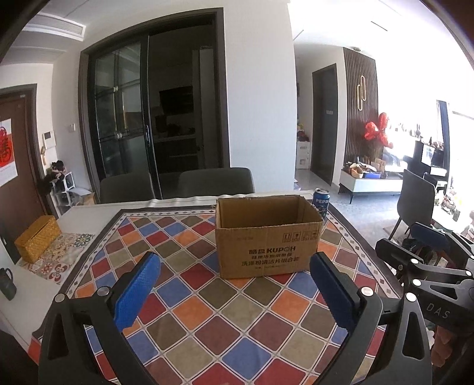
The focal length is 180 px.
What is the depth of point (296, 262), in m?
0.387
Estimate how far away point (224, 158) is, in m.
1.499
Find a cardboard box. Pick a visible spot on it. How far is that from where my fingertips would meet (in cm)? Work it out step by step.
Where the fingertips would meet: pixel (234, 249), depth ≈ 13.1 cm
Cardboard box: pixel (265, 235), depth ≈ 34.8 cm
Ahead = object depth − fingertip depth = 34.8 − 13.1 = 21.7 cm
Right of the fingertips ≈ 6.0 cm
Down from the fingertips ≈ 3.2 cm
Distance = √(ahead² + right² + down²) = √(21.7² + 6.0² + 3.2²) = 22.7 cm
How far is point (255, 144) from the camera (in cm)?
146.5
